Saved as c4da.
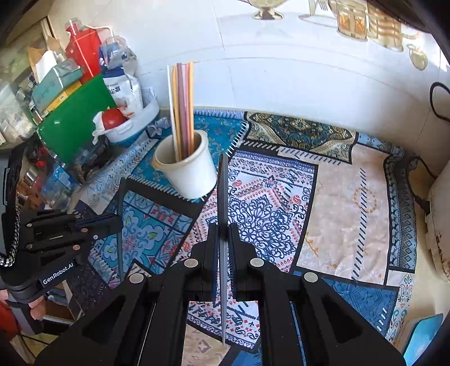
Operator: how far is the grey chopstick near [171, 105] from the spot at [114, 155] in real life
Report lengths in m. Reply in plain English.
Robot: The distance of the spot at [114, 155] from the grey chopstick near [171, 105] is about 0.269m.
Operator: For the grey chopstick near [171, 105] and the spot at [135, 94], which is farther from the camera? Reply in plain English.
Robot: Out of the grey chopstick near [171, 105] and the spot at [135, 94], the one further from the camera is the spot at [135, 94].
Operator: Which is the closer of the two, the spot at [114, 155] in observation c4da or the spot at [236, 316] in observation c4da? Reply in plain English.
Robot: Depth-wise, of the spot at [114, 155] in observation c4da and the spot at [236, 316] in observation c4da, the nearer is the spot at [236, 316] in observation c4da.
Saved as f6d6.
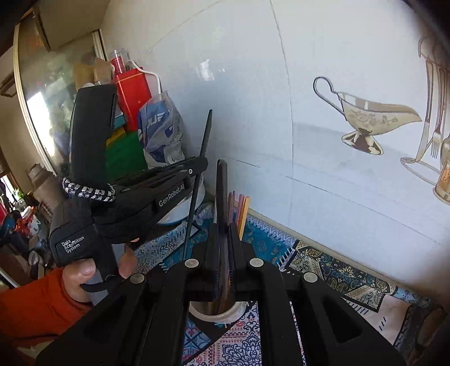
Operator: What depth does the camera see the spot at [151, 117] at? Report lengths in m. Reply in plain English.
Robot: The depth of the spot at [151, 117] is 0.300m.
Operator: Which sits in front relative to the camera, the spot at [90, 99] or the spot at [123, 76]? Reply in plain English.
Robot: Of the spot at [90, 99] and the spot at [123, 76], the lower depth value goes to the spot at [90, 99].
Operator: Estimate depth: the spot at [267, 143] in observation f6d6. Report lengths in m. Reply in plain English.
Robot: The spot at [267, 143] in observation f6d6 sits 0.265m from the camera.
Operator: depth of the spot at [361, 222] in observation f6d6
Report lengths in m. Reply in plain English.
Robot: Looking through the camera, the spot at [361, 222] in observation f6d6 is about 0.194m away.
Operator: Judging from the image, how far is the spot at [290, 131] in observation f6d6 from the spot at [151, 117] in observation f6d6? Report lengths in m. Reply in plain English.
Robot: Straight-line distance, the spot at [290, 131] in observation f6d6 to the spot at [151, 117] in observation f6d6: 0.252m.
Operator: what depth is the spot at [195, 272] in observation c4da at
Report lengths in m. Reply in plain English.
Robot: Along the camera's viewing axis, the spot at [195, 272] in observation c4da is 0.073m out.
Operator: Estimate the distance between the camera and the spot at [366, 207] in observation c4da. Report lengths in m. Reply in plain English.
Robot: Looking through the camera, the spot at [366, 207] in observation c4da is about 0.224m away.
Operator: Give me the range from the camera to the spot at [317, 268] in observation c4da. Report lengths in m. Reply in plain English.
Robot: Measured from the camera, the spot at [317, 268] in observation c4da is 0.198m away.
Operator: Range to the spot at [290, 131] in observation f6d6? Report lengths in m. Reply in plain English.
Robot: The camera is separated from the spot at [290, 131] in observation f6d6 by 0.221m.
